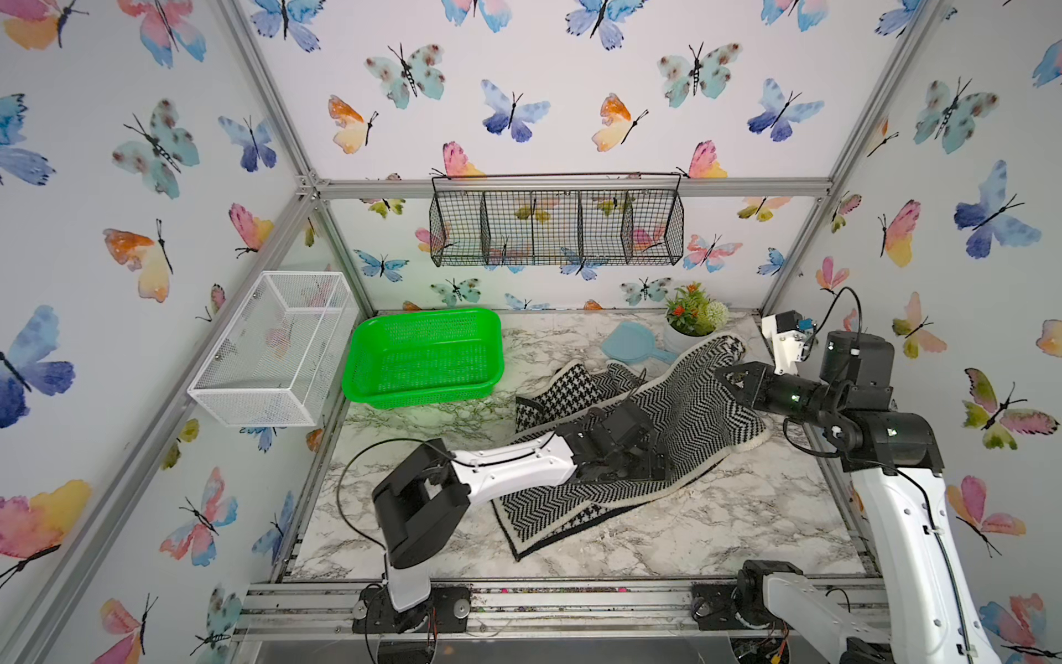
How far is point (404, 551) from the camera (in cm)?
45.2
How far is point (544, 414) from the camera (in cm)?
100.0
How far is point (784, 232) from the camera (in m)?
1.044
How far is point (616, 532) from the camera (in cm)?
84.3
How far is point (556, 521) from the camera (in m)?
0.848
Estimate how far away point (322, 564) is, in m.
0.807
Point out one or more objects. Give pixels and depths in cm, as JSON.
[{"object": "white wire mesh basket", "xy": [291, 333], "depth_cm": 92.2}, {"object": "green plastic basket", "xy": [399, 359], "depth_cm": 112.3}]
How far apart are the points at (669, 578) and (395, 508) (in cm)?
57.5
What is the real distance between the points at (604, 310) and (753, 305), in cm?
44.8
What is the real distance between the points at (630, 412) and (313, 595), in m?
0.689
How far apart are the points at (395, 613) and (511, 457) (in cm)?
32.8
